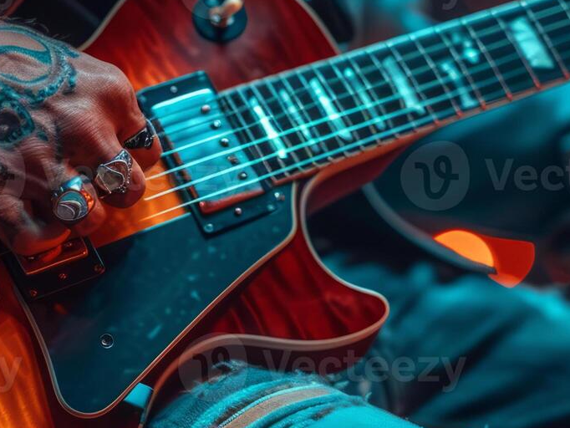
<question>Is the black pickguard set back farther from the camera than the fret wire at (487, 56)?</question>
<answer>No</answer>
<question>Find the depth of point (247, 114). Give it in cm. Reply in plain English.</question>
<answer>It's roughly 56.5 centimeters from the lens.</answer>
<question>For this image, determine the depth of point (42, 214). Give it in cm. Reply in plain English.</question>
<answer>48.6 centimeters from the camera.</answer>
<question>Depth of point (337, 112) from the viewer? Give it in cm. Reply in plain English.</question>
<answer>The camera is 58.0 centimeters from point (337, 112).</answer>
